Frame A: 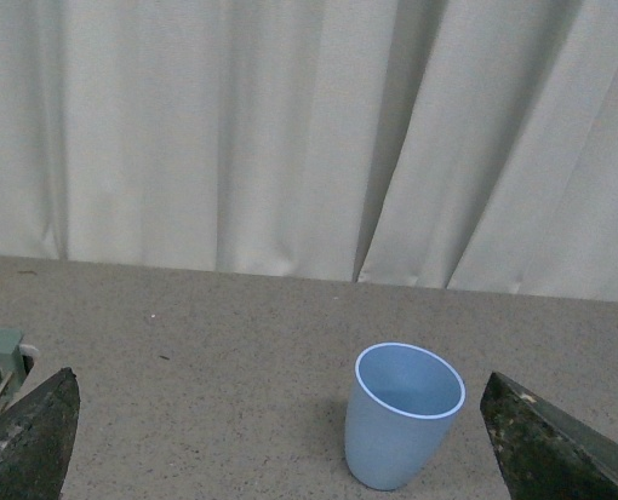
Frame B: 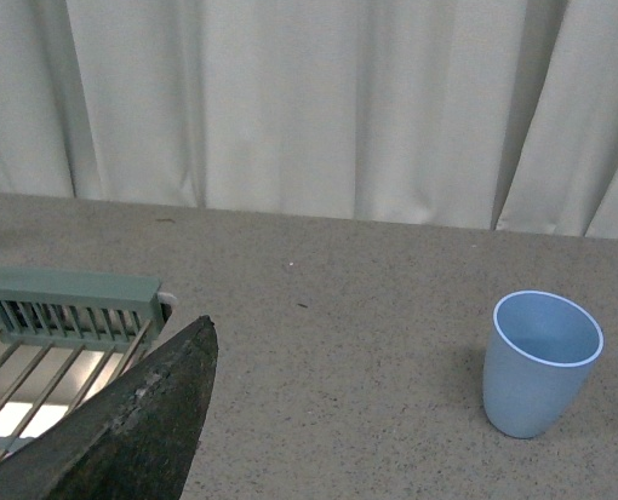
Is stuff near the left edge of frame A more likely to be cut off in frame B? No
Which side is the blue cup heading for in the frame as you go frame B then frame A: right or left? Left
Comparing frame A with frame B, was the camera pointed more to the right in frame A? Yes
